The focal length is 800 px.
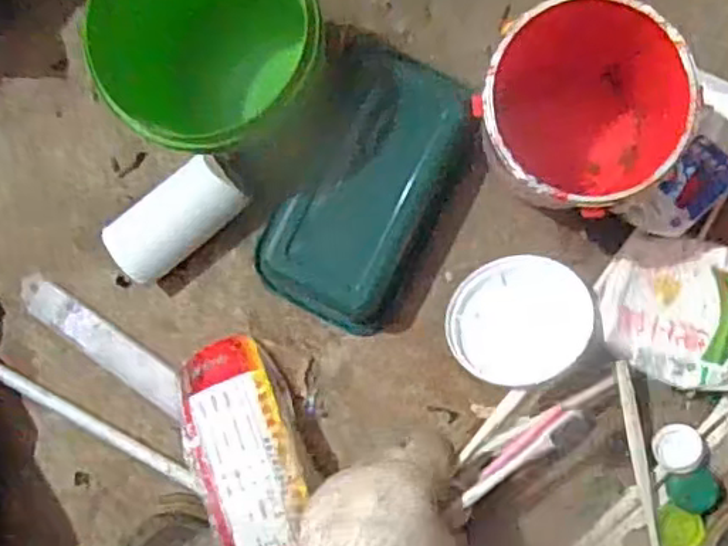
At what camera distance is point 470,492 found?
49.4 cm

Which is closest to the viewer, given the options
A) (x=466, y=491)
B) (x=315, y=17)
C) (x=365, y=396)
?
(x=315, y=17)

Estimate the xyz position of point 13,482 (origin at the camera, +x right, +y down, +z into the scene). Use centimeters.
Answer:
(-23.6, 14.1, 55.8)

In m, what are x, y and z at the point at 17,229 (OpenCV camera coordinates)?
(-0.242, -0.031, 0.569)

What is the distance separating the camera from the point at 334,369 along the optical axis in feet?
1.822

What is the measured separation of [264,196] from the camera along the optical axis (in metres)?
0.554

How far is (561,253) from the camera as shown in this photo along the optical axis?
0.536m

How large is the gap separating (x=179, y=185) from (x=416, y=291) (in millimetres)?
176

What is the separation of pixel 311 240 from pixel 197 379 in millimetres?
121

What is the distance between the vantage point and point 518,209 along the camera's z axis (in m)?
0.538

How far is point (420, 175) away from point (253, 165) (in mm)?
119

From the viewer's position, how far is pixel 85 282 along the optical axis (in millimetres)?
569

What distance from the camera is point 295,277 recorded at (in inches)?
20.63

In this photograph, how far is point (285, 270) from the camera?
1.726ft

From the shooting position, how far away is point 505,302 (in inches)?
20.90

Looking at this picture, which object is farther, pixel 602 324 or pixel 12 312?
pixel 12 312

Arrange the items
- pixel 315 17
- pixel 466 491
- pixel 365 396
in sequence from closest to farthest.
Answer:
pixel 315 17 → pixel 466 491 → pixel 365 396

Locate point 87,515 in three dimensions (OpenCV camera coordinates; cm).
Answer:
(-18.8, 16.5, 56.2)

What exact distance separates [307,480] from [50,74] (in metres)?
0.330

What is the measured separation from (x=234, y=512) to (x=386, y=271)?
177mm

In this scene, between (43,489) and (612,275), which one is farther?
(43,489)
